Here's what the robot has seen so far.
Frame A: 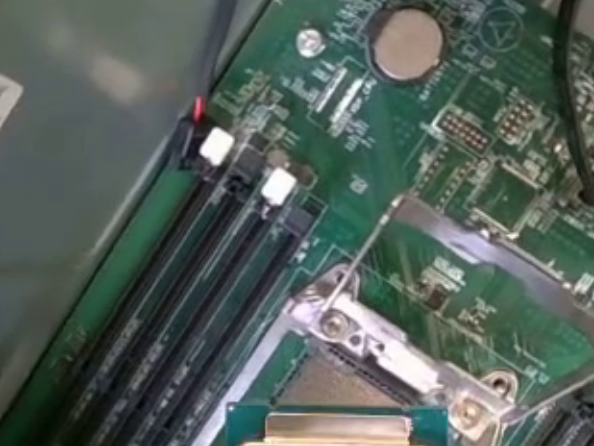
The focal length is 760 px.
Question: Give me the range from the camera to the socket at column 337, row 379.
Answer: around 8.7 inches

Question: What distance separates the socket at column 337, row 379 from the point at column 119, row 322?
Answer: around 2.7 inches

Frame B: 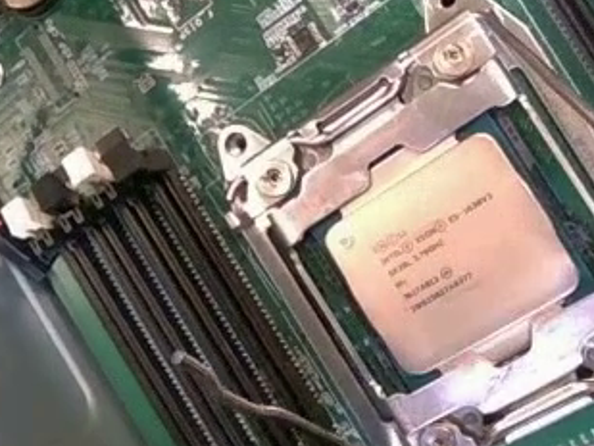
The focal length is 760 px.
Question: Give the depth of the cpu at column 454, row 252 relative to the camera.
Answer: around 6.4 inches

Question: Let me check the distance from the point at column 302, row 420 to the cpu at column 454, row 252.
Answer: around 2.2 inches

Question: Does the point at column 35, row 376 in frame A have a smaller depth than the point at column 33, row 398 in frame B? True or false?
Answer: false

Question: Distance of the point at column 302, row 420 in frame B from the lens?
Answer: around 7.1 inches

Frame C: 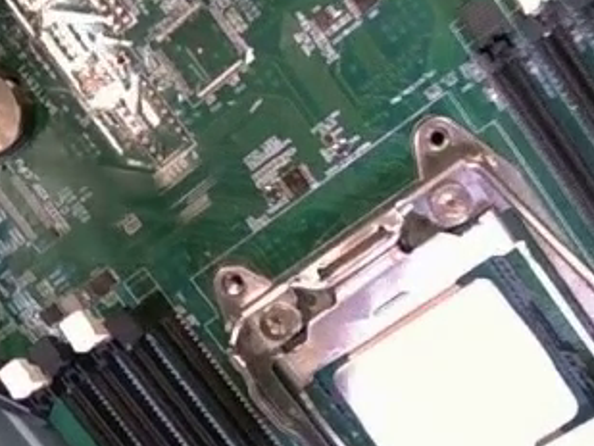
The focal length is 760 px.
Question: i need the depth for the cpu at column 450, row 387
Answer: around 6.6 inches

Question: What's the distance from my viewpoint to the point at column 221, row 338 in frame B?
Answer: around 7.1 inches

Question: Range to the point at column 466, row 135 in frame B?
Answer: around 6.4 inches

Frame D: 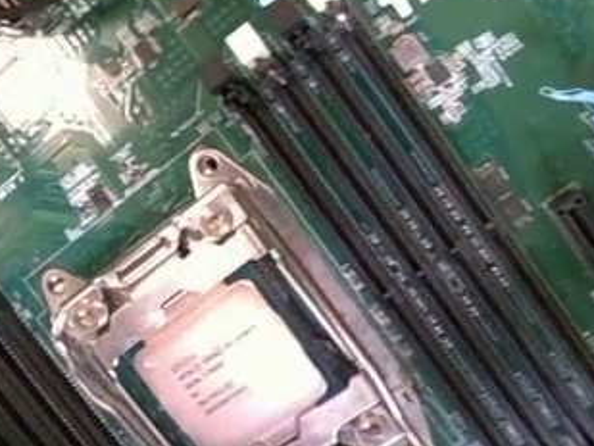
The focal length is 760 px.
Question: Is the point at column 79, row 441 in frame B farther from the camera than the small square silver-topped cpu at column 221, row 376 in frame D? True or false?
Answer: false

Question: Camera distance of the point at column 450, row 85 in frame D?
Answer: around 7.5 inches

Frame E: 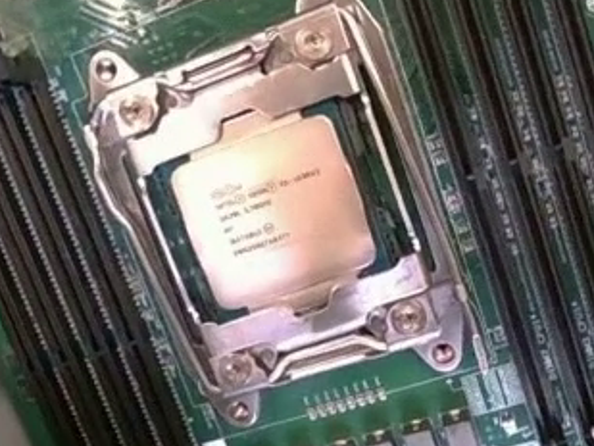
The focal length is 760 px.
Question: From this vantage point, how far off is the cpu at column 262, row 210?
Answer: around 7.3 inches

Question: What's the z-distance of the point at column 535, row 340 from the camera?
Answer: around 7.3 inches

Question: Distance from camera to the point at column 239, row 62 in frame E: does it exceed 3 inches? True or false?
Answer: true

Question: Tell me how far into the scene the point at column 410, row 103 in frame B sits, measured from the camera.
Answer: around 6.6 inches

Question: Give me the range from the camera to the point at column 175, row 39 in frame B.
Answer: around 7.3 inches

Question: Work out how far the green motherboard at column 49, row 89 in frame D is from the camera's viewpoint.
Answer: around 8.1 inches

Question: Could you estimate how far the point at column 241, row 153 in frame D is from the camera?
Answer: around 7.9 inches

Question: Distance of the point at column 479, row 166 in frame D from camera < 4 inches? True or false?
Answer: false

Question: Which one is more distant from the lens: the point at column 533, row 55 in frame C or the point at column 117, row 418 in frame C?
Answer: the point at column 117, row 418 in frame C

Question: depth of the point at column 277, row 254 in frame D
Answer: around 7.8 inches

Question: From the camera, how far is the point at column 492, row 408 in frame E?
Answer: around 7.6 inches

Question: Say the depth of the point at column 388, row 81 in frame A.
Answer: around 8.9 inches

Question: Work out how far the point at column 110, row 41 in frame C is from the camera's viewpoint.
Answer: around 6.8 inches

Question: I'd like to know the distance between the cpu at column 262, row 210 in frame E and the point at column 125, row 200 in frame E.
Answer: around 1.5 inches

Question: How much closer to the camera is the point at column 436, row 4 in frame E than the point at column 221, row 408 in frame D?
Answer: 1.1 inches

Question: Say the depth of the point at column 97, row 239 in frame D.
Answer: around 8.3 inches

